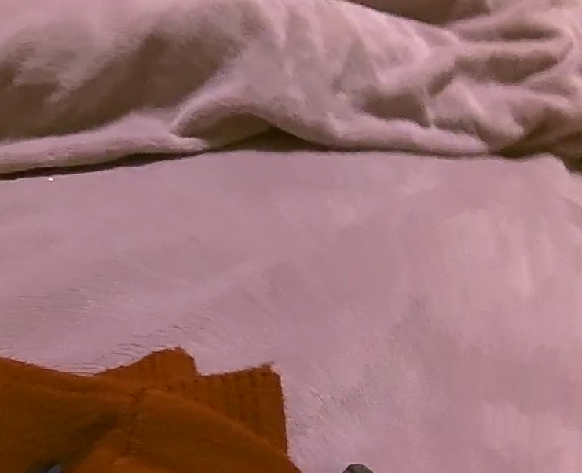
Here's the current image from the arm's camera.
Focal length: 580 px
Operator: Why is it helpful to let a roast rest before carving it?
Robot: Resting lets the juices settle back into the meat so that less runs out when it is cut.
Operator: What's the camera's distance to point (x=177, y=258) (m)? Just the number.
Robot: 0.257
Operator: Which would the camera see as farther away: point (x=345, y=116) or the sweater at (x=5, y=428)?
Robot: point (x=345, y=116)
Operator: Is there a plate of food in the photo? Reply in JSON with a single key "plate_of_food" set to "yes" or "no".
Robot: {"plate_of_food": "no"}
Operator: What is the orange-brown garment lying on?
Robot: A pale pinkish fabric surface
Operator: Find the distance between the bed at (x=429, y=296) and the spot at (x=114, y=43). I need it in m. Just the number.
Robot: 0.246
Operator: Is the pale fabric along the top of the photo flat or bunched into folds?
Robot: Bunched into folds
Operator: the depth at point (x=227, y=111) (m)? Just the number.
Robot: 0.373
